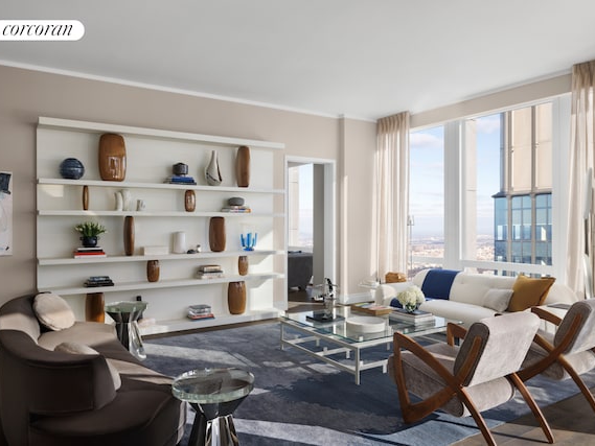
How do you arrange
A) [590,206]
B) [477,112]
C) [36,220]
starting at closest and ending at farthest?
[590,206], [36,220], [477,112]

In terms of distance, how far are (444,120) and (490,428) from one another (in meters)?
4.71

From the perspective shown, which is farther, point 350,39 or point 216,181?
point 216,181

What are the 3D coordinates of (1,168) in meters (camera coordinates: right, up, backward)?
(-3.09, 0.57, -4.85)

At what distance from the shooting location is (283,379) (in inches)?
150

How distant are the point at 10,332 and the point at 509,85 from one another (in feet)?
18.7

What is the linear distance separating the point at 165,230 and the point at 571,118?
16.0 feet

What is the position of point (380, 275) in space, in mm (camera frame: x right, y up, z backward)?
(1352, -854, -7474)

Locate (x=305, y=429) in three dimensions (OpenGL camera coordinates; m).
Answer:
(0.05, -1.32, -2.92)

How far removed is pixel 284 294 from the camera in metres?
6.73

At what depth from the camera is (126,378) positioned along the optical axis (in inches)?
107

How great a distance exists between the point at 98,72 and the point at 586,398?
18.4ft

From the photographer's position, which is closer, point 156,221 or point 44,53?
point 44,53

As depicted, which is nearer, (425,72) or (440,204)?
(425,72)

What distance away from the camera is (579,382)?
10.1 feet

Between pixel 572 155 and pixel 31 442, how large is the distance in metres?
5.37

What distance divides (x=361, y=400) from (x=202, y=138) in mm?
3736

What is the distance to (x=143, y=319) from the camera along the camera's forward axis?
216 inches

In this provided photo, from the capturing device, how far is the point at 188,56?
476 centimetres

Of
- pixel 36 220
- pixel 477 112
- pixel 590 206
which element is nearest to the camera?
pixel 590 206

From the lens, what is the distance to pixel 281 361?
14.0 feet

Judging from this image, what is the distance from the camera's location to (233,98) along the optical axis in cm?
625

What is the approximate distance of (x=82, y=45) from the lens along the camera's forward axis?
4.47 metres
